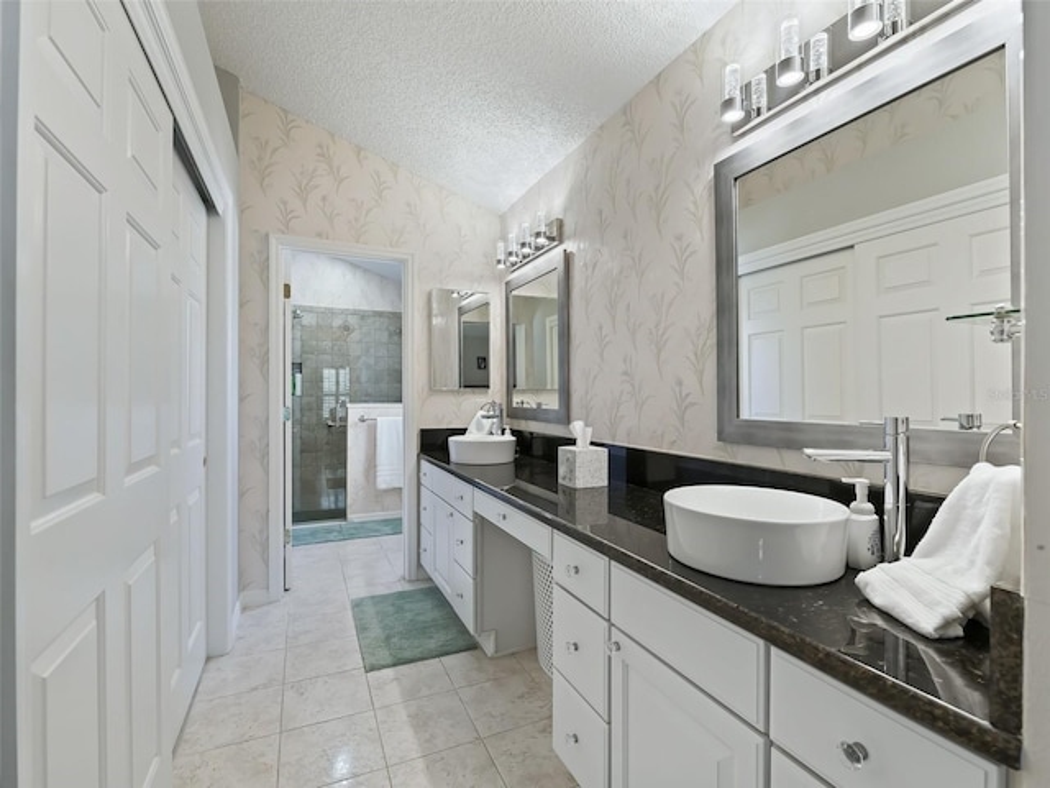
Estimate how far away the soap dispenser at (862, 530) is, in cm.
99.5
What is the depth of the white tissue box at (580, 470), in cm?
193.7
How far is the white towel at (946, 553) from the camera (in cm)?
75.3
